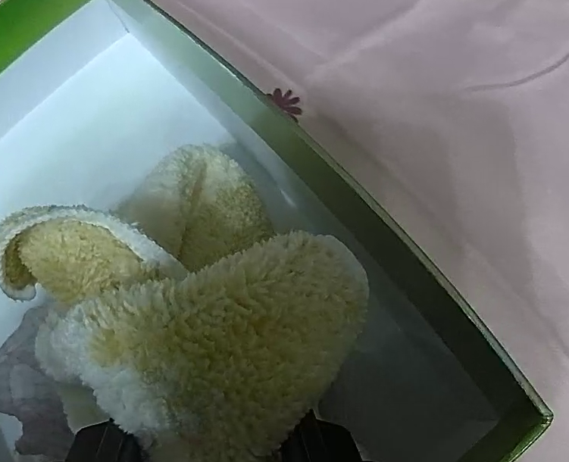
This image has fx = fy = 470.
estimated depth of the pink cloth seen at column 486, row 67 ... 21.7 centimetres.
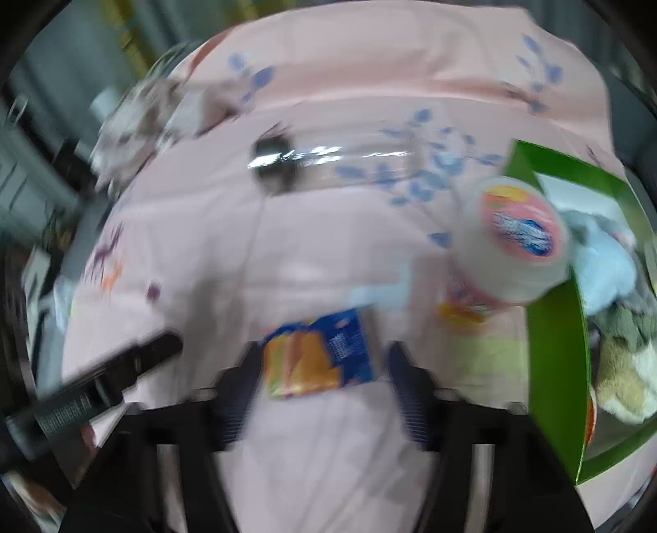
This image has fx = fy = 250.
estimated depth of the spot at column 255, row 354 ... 10.1 centimetres.
